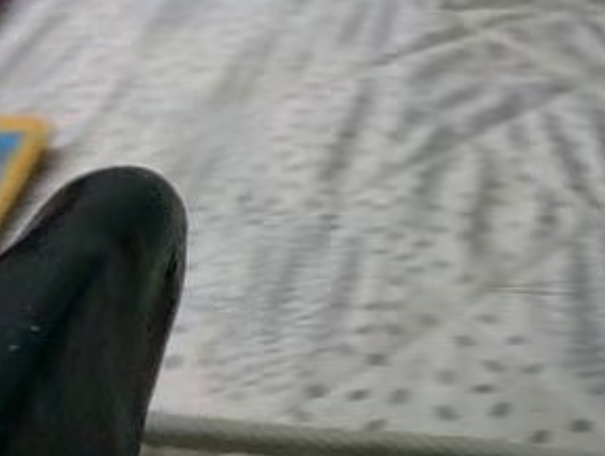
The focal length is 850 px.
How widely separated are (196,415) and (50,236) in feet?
0.87

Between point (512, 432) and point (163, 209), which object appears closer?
point (163, 209)

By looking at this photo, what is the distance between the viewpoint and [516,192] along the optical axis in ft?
1.42

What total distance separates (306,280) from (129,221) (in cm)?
30.4

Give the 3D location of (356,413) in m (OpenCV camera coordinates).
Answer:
(0.022, 0.072, 0.335)

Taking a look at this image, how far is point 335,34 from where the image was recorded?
0.57 m

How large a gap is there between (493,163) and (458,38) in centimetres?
14.4

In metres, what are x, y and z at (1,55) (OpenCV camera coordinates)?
(-0.190, -0.110, 0.560)

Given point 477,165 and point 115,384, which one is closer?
point 115,384

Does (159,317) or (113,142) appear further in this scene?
(113,142)

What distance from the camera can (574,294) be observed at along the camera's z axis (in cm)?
37.4

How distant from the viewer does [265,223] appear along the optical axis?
42.2 cm

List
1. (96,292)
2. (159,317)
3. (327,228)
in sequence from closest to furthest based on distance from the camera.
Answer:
(96,292) < (159,317) < (327,228)

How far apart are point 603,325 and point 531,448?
0.07 m

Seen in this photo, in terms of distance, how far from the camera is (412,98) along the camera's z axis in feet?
1.66

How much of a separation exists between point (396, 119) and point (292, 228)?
0.11m

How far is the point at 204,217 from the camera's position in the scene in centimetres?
42.7

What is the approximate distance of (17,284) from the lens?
0.243ft

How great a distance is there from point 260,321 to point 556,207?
162 mm

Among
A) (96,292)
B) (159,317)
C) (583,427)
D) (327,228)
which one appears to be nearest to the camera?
(96,292)

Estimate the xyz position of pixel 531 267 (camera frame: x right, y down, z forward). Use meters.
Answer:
(0.107, 0.019, 0.389)

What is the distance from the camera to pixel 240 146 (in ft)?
1.56

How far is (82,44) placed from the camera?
568 millimetres
